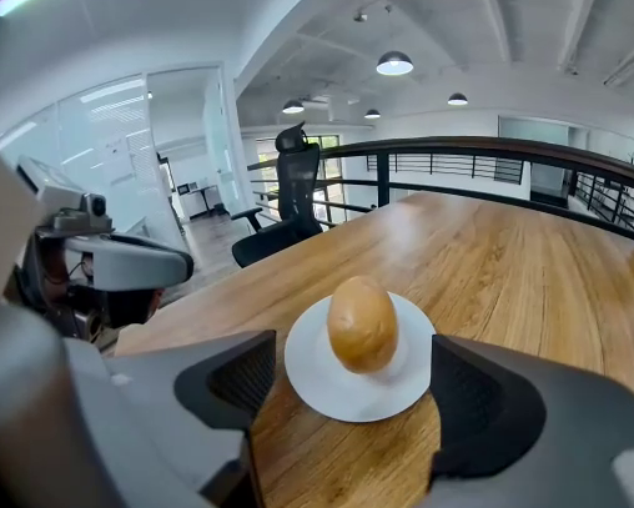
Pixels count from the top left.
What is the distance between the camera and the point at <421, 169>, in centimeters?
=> 529.2 cm
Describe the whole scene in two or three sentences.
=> A gripper with dark finger pads reaches over a wooden table toward a white plate holding a brown, bread-like item. Behind the table are a black office chair and a dark railing, with another piece of robotic equipment on the left. The room is bright and white, with glass partitions and hanging dome lamps.
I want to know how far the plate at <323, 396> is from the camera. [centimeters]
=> 14.0 cm
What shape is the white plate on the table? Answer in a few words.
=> Round, like a disc
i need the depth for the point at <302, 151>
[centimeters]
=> 107.9 cm
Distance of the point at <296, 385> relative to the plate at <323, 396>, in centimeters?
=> 2.6 cm
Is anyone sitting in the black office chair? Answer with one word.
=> No
